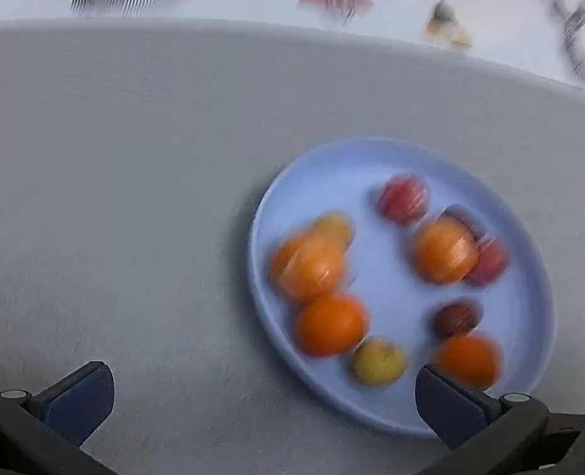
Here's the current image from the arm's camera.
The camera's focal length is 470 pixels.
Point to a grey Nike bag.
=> Not visible.
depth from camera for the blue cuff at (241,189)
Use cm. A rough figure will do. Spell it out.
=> Not found.
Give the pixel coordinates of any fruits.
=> (326,268)
